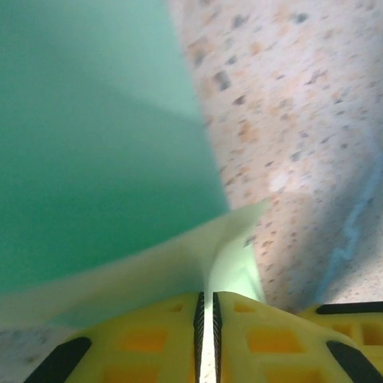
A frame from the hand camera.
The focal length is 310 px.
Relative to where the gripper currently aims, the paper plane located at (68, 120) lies 2.5 cm left and 5.9 cm up.
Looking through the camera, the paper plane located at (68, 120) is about 5.5 cm away.
